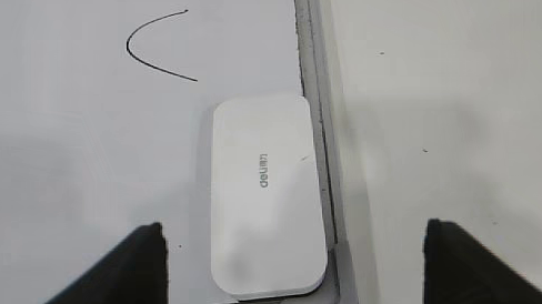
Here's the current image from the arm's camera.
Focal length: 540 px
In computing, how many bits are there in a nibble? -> Four bits
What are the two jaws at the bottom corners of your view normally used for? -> Gripping and holding objects
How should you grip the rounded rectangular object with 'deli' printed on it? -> Gently, by its two long sides
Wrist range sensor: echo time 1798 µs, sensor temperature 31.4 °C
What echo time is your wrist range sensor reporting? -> The echo time is 1798 µs.
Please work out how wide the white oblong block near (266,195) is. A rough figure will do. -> 66mm
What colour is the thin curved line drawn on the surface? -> The curved line is black.
